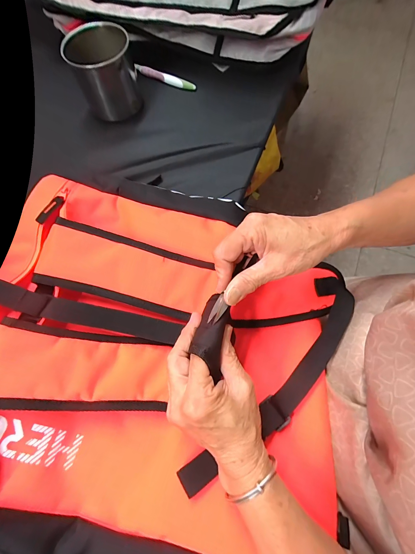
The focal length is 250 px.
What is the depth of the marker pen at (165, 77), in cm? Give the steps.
Opposite edges: (134, 66), (195, 89)
Real size across the view ≈ 12.3 cm
Size in the image = √((195 - 134)² + (89 - 66)²) = 65 px
Distance = focal length × real size / size in the image = 250 × 12.3 / 65 = 47.3 cm
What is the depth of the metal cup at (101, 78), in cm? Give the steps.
Opposite edges: (82, 24), (133, 115)
Real size across the view ≈ 17.4 cm
Size in the image = √((133 - 82)² + (115 - 24)²) = 104 px
Distance = focal length × real size / size in the image = 250 × 17.4 / 104 = 41.8 cm
